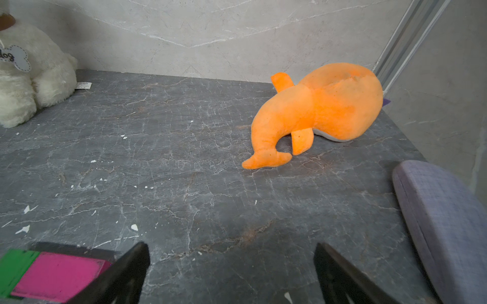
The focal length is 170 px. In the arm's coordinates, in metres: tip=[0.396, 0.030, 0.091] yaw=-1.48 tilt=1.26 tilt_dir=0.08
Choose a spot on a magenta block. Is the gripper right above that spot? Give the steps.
Magenta block: pixel (57, 273)
Where the gripper would land: (231, 282)
Error right in the picture ≈ -0.142 m
Error up in the picture ≈ 0.000 m
Picture right, in the arm's axes = (cos(yaw), sin(yaw)) = (cos(-1.48), sin(-1.48)) = (0.091, -0.996)
Picture up, in the arm's axes = (-sin(yaw), cos(yaw)) = (0.996, 0.091)
Move = error right · picture right + error up · picture up = -0.142 · (0.091, -0.996) + 0.000 · (0.996, 0.091) = (-0.013, 0.141) m
New position = tip + move = (0.396, 0.030) + (-0.013, 0.141) = (0.383, 0.171) m
Length of the move = √((-0.013)² + 0.141²) = 0.142 m
Lined up (within 0.02 m)? 0.142 ≥ 0.02, so no
